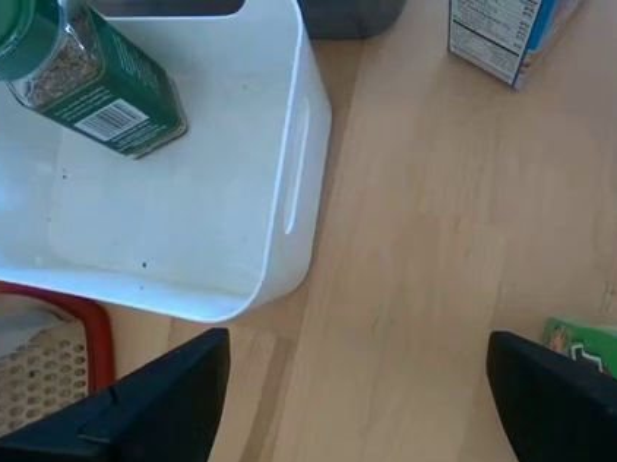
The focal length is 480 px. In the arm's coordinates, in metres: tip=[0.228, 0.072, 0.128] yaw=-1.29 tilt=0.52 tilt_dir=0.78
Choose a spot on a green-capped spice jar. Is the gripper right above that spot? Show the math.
Green-capped spice jar: pixel (40, 44)
Where the gripper would land: (406, 331)
Error right in the picture ≈ -0.130 m
Error up in the picture ≈ 0.116 m
Picture right, in the arm's axes = (cos(yaw), sin(yaw)) = (cos(-1.29), sin(-1.29)) = (0.277, -0.961)
Picture up, in the arm's axes = (-sin(yaw), cos(yaw)) = (0.961, 0.277)
Move = error right * picture right + error up * picture up = -0.130 * (0.277, -0.961) + 0.116 * (0.961, 0.277) = (0.075, 0.157) m
Target = tip + move = (0.228, 0.072) + (0.075, 0.157) = (0.303, 0.229) m
Distance to move = sqrt(0.075^2 + 0.157^2) = 0.174 m
Lined up (within 0.02 m)? 0.174 >= 0.02, so no
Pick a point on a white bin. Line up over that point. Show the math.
White bin: pixel (170, 233)
Where the gripper would land: (406, 331)
Error right in the picture ≈ -0.135 m
Error up in the picture ≈ 0.058 m
Picture right, in the arm's axes = (cos(yaw), sin(yaw)) = (cos(-1.29), sin(-1.29)) = (0.277, -0.961)
Picture up, in the arm's axes = (-sin(yaw), cos(yaw)) = (0.961, 0.277)
Move = error right * picture right + error up * picture up = -0.135 * (0.277, -0.961) + 0.058 * (0.961, 0.277) = (0.018, 0.146) m
Target = tip + move = (0.228, 0.072) + (0.018, 0.146) = (0.246, 0.218) m
Distance to move = sqrt(0.018^2 + 0.146^2) = 0.147 m
Lined up before the move (within 0.02 m)? 0.147 >= 0.02, so no
